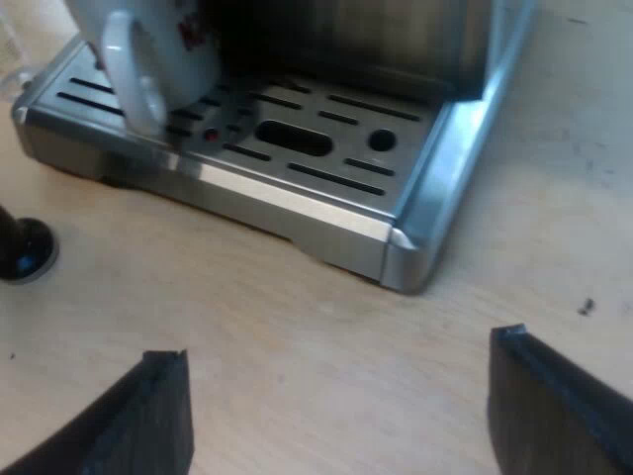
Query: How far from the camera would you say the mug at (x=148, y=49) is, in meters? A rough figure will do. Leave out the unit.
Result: 0.37
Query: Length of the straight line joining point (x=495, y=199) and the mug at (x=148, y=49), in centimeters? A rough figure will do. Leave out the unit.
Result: 25
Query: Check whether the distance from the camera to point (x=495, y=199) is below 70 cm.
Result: yep
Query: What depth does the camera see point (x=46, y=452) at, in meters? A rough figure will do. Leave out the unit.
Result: 0.08
